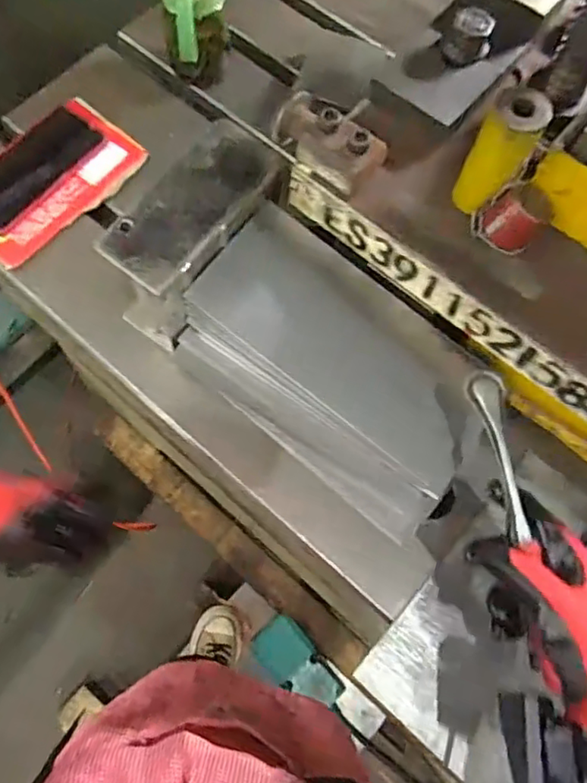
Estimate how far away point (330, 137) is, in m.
0.465
